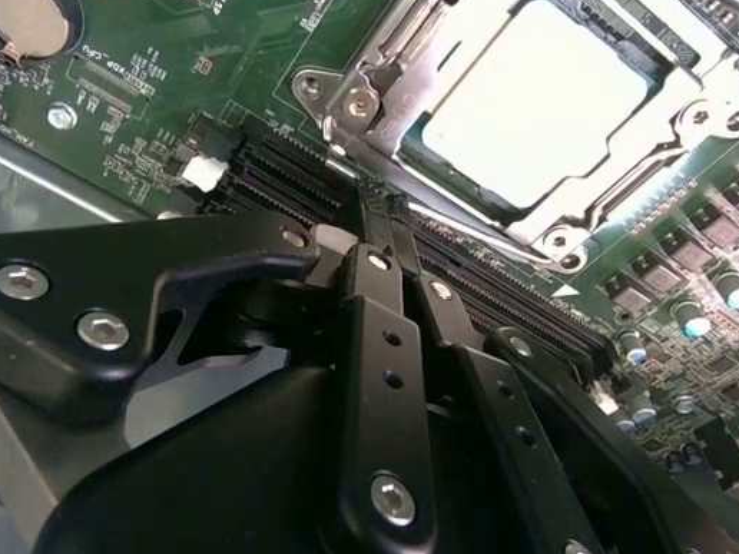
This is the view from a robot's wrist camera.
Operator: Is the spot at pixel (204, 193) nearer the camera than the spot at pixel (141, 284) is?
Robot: no
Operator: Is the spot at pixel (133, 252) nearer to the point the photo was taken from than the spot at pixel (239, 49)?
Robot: yes
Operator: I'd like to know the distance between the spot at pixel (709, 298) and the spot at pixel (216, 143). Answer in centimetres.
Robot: 15.7
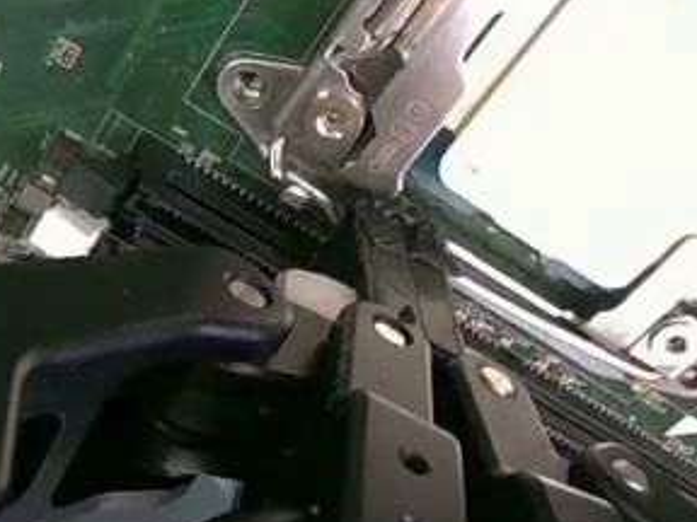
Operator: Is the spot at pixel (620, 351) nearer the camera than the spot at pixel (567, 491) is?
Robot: no
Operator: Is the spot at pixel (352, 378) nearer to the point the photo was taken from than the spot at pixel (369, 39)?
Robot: yes
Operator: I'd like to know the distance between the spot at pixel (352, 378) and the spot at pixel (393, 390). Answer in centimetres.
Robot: 0.5
